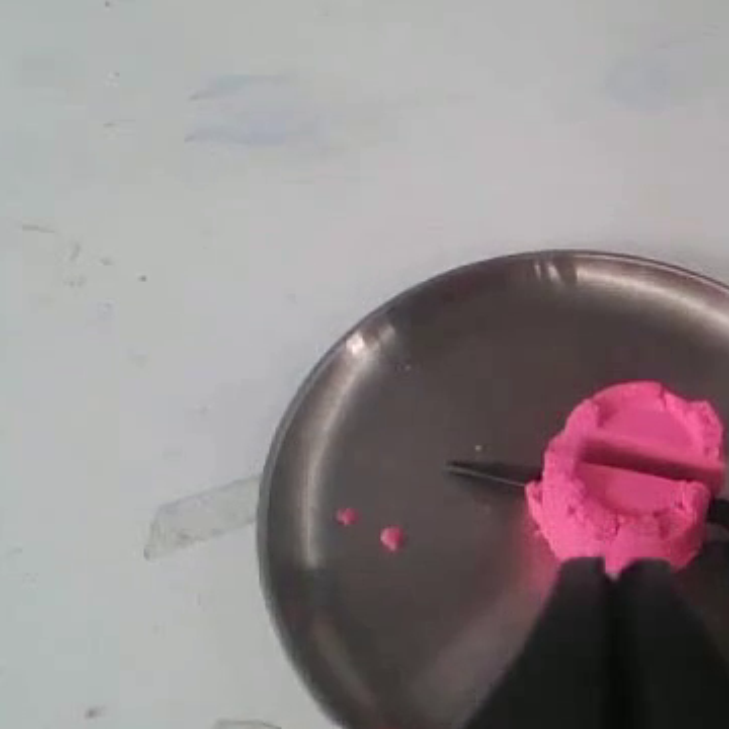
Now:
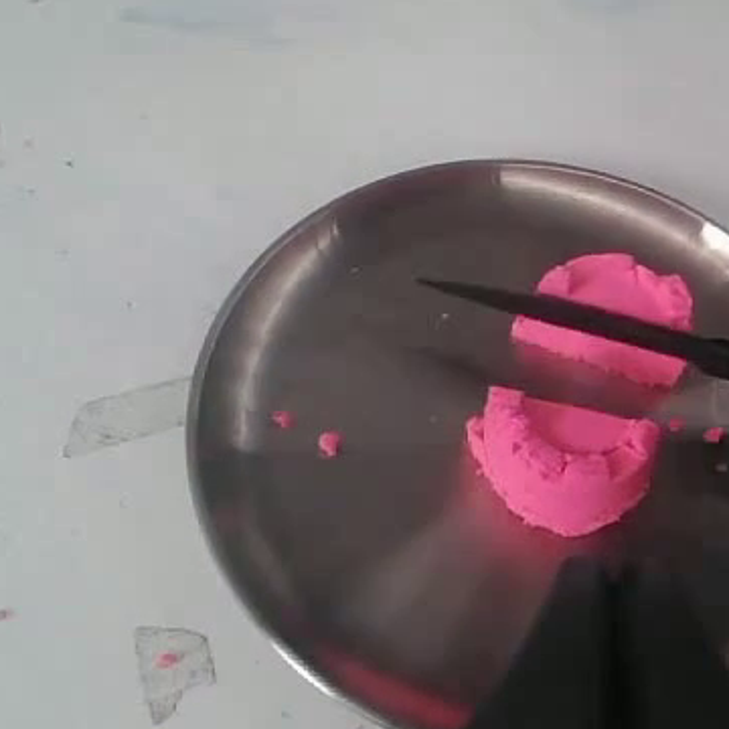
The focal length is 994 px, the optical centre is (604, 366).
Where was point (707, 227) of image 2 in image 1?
out of view
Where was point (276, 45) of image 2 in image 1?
[330, 153]
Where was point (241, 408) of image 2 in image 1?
[307, 507]
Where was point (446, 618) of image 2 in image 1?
hidden
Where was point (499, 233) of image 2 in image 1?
[544, 322]
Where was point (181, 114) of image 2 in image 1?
[244, 224]
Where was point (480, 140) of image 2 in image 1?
[524, 232]
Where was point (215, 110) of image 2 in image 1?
[276, 219]
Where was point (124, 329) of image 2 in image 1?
[197, 433]
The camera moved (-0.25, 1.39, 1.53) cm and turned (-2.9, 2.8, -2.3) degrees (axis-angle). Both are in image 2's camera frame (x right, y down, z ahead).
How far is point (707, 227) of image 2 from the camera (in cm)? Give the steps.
Match in image 1: out of view, so can't triangulate
Estimated depth ~ 45.6 cm
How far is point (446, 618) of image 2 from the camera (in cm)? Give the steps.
Match in image 1: hidden, so can't triangulate
Estimated depth ~ 34.1 cm
